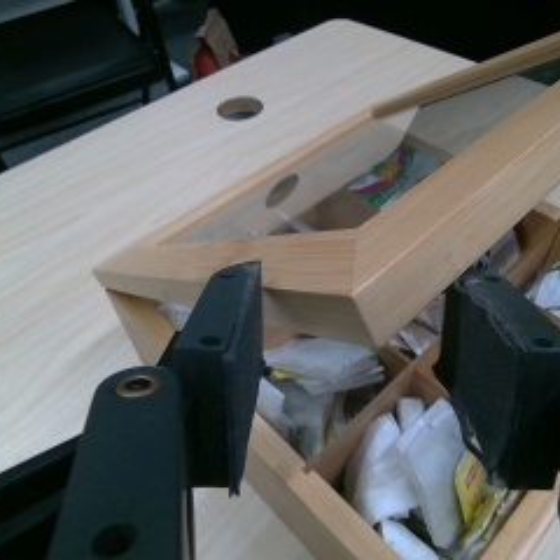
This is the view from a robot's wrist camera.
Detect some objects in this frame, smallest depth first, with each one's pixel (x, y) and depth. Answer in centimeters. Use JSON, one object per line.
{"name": "white tea bag packet", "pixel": [430, 451], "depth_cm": 20.4}
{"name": "white tea bag packet", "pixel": [376, 484], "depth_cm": 21.2}
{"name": "yellow packet", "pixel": [477, 500], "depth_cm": 21.6}
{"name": "white tea bag packet", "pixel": [269, 402], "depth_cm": 22.8}
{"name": "white tea bag packet", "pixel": [409, 411], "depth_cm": 23.2}

